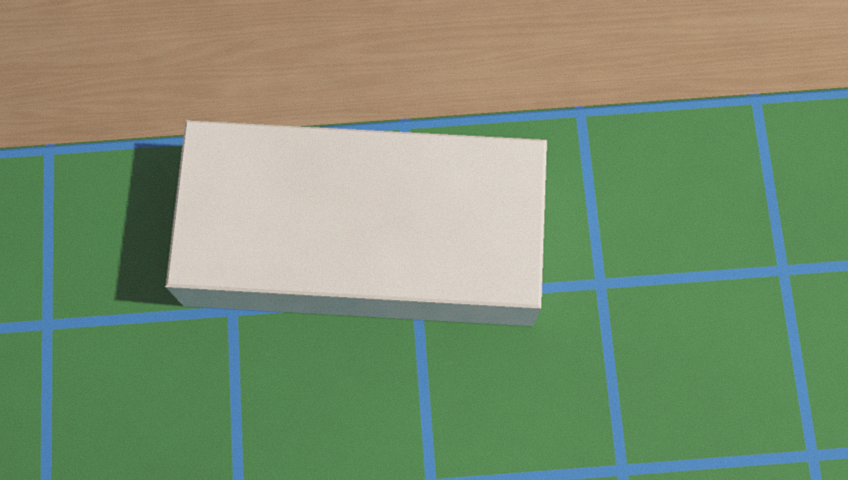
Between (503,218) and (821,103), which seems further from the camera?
(821,103)

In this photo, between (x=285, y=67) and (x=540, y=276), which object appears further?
(x=285, y=67)

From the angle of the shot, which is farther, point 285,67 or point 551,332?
point 285,67

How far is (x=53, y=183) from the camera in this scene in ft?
1.25

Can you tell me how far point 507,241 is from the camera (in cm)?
34.5

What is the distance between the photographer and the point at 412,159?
0.35 metres

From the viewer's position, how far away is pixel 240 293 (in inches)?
13.61

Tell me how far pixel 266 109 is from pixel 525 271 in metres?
0.97

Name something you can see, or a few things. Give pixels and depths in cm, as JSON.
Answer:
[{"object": "box", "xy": [359, 223], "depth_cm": 34.7}]

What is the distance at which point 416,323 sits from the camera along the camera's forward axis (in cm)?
36.8

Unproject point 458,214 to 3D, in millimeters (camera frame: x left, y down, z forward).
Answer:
(-10, -7, 348)

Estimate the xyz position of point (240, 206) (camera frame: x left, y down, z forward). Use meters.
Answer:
(0.054, -0.010, 0.349)

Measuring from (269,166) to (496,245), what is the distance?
71 mm

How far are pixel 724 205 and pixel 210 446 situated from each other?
17.6 centimetres

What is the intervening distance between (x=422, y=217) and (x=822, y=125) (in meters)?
0.14

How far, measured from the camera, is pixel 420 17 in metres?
1.31

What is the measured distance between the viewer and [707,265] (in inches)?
14.65

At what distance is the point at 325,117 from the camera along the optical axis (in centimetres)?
128.3
